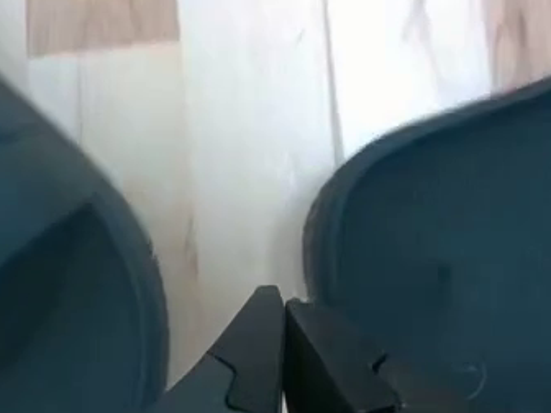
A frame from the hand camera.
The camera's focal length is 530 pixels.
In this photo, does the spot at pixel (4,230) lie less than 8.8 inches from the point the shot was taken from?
Yes

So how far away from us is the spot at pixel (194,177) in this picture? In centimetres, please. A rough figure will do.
15 centimetres

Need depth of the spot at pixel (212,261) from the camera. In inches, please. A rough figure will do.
6 inches

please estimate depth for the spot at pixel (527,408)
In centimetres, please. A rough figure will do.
15 centimetres

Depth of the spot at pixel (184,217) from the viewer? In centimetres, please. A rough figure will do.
15 centimetres

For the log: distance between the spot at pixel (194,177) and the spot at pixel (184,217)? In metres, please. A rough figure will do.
0.01 metres

